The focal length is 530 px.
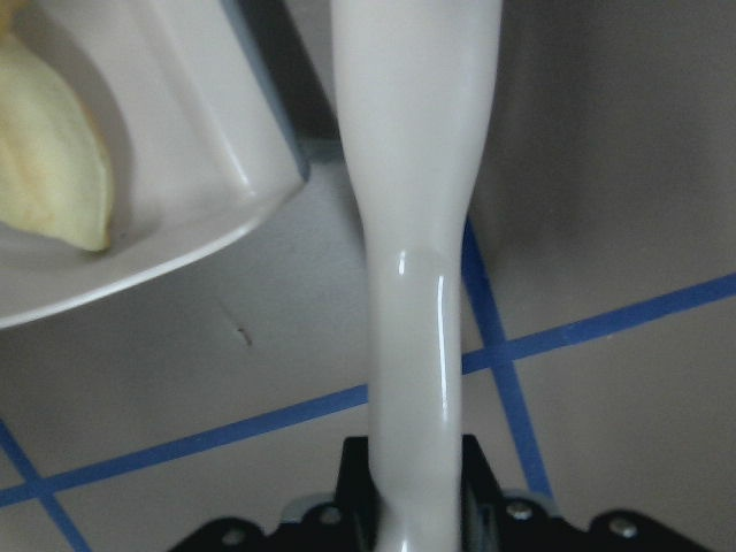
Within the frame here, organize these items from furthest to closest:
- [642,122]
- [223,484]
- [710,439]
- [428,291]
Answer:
[223,484], [710,439], [642,122], [428,291]

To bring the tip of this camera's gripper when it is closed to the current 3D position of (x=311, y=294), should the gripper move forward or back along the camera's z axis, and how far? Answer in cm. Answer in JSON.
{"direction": "forward", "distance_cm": 6.5}

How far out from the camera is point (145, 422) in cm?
25.2

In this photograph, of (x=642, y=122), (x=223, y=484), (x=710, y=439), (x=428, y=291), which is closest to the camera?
(x=428, y=291)

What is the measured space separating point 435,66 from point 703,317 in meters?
0.171

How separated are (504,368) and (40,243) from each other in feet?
0.666

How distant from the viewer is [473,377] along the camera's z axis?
9.23 inches

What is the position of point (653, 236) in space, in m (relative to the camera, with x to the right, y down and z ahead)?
(0.109, -0.014, 0.208)

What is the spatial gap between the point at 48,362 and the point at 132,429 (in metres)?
0.049

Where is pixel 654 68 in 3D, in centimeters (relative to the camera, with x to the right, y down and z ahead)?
(9.9, -7.2, 18.7)

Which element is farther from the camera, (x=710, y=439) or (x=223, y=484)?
(x=223, y=484)

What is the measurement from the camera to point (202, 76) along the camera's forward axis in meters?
0.196

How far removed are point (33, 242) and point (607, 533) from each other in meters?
0.230

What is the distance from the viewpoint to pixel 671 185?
7.92 inches

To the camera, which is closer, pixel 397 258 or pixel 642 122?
pixel 397 258

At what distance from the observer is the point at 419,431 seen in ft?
0.423

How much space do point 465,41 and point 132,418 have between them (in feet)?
0.738

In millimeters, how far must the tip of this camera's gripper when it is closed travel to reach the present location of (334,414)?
90

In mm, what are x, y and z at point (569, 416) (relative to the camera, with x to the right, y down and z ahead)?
(87, 65, 239)

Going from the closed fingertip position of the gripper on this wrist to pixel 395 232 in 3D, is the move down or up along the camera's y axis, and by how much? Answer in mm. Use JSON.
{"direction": "up", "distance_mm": 70}

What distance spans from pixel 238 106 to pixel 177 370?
0.122 meters

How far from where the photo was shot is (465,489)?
13.4 centimetres

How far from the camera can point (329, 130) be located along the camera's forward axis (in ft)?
0.659

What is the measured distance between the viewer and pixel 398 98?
0.121 metres

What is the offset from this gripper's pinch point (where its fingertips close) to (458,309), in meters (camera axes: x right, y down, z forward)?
(0.010, -0.051, -0.028)

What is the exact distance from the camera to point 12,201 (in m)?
0.200
